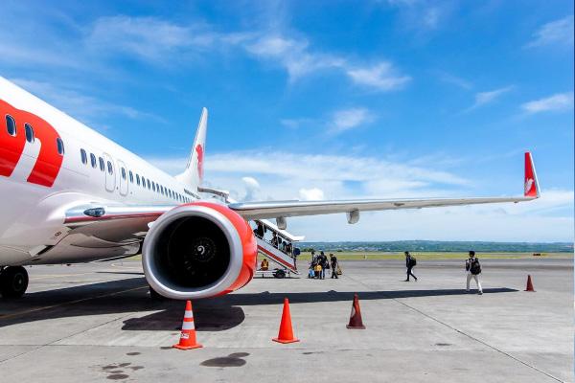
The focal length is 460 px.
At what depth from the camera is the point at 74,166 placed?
8930 mm

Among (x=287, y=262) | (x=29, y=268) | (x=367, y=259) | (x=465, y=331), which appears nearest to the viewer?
(x=465, y=331)

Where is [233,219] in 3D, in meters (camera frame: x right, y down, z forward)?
(-0.96, 0.50, 8.20)

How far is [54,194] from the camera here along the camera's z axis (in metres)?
8.23

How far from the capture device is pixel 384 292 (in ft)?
49.2

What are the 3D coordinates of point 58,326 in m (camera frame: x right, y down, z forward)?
(-4.11, 2.42, 8.33)

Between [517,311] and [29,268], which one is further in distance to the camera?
[29,268]

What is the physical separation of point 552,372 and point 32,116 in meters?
8.67

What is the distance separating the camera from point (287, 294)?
570 inches

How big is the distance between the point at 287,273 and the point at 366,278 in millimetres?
5664

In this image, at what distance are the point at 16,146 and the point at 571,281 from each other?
912 inches

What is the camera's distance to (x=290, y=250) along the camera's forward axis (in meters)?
26.8

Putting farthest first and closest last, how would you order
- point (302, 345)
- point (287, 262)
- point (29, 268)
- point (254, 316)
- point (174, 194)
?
point (29, 268) → point (287, 262) → point (174, 194) → point (254, 316) → point (302, 345)

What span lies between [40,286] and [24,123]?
11.4 metres

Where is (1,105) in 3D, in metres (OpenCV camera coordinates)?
(-4.45, -1.33, 7.20)

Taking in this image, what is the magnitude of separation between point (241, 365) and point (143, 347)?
1780 mm

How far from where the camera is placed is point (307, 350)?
21.2 ft

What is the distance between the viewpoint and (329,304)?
455 inches

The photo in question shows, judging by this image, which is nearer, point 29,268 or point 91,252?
point 91,252

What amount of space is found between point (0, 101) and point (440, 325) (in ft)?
27.8

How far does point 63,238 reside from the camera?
896 cm

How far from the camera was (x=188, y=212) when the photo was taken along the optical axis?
320 inches

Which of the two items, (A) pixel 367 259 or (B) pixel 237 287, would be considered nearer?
(B) pixel 237 287
